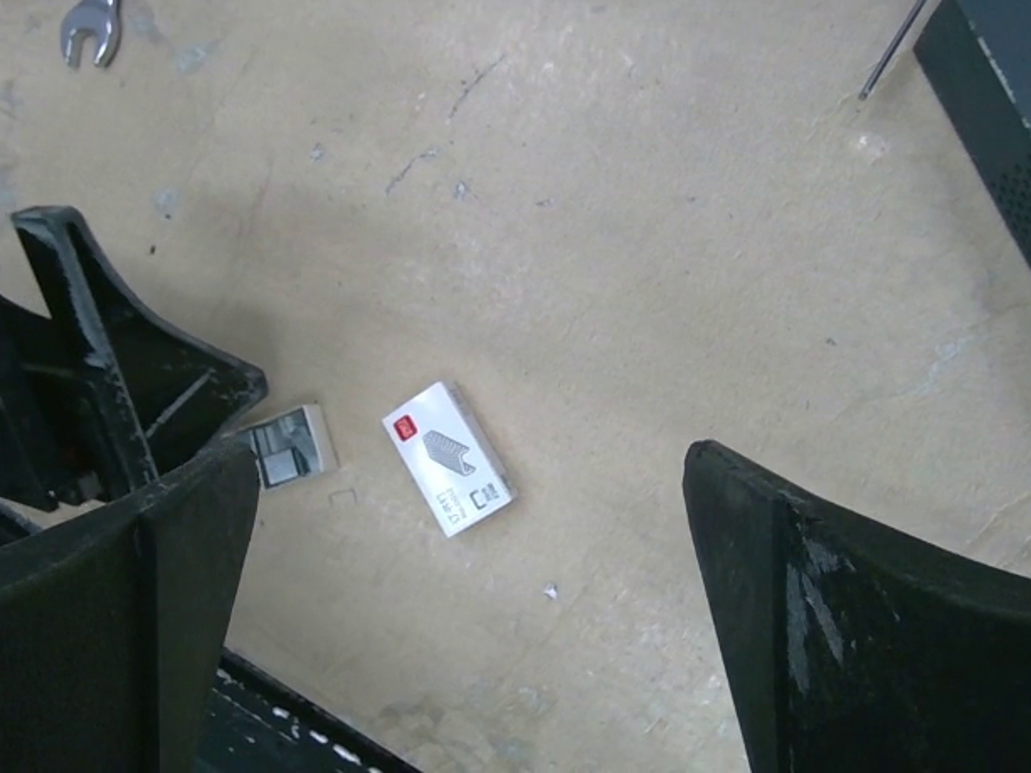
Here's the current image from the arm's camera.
Tell me how long the small white box @ (431, 427) is, end to end.
A) 5.4 centimetres
B) 3.2 centimetres
A
is the small white box @ (431, 427) over 1.5 centimetres wide
A) No
B) Yes
B
